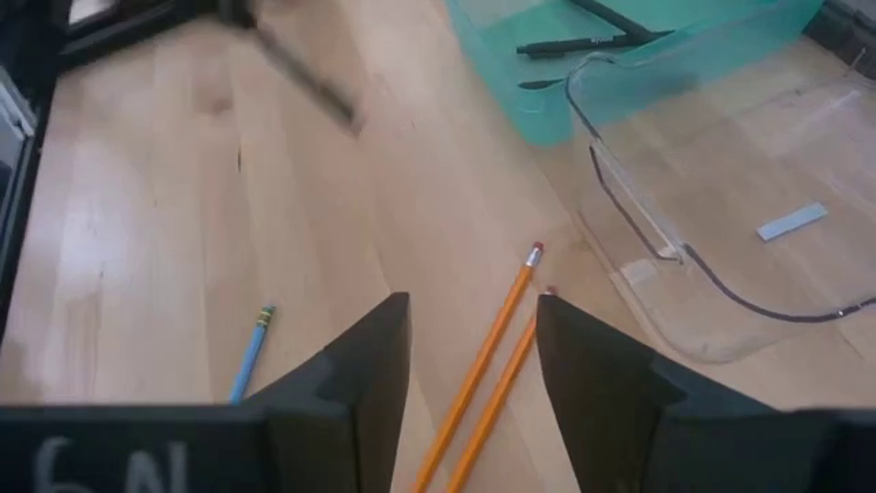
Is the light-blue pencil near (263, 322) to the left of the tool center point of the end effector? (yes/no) Yes.
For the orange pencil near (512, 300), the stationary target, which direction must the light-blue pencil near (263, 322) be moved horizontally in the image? right
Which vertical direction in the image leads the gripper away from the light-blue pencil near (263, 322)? up
